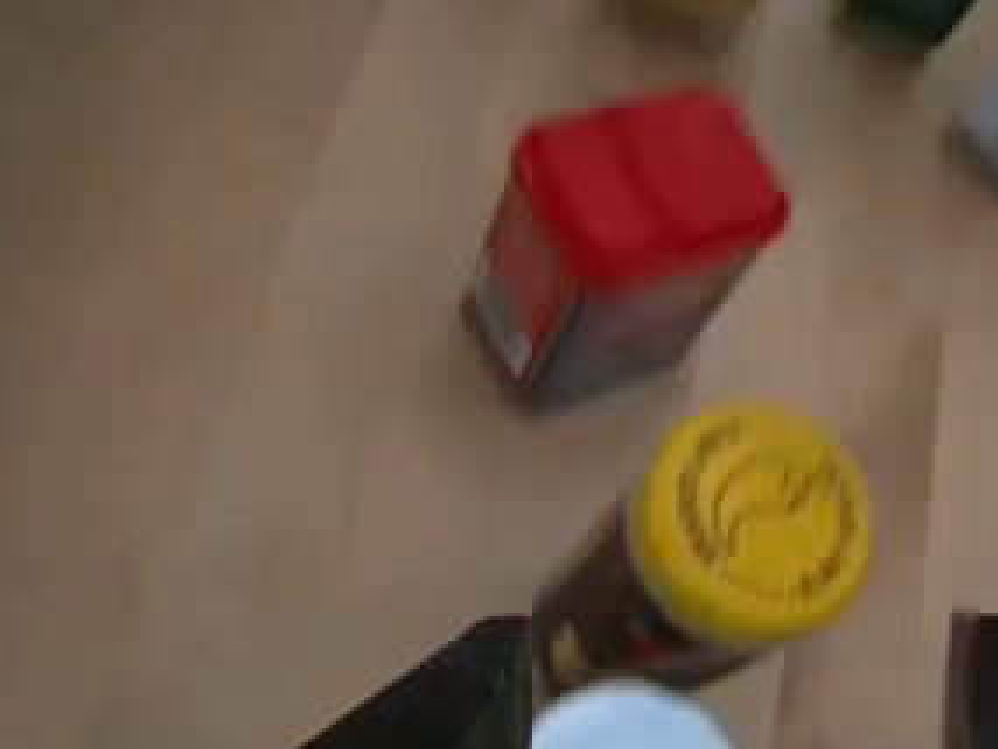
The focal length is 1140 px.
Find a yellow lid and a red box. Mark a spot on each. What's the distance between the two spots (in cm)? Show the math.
Yellow lid: pixel (751, 505), depth ≈ 22.2 cm
Red box: pixel (639, 211), depth ≈ 27.2 cm
Difference in the image plane ≈ 7.2 cm
Depth difference = 27.2 − 22.2 = 5.0 cm
Total distance = √(difference in the image plane² + depth difference²) = √(7.2² + 5.0²) = 8.8 cm
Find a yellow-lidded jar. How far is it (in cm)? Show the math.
Position in the image: (719, 568)
Opposite edges: (649, 467), (743, 662)
Apparent size = √((743 − 649)² + (662 − 467)²) = 216 px
Actual size ≈ 4.3 cm
Depth = focal length × actual size / apparent size = 1140 × 4.3 / 216 = 22.7 cm
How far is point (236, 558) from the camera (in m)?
0.293
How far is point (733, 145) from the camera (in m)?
0.288
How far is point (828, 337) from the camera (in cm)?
38.1
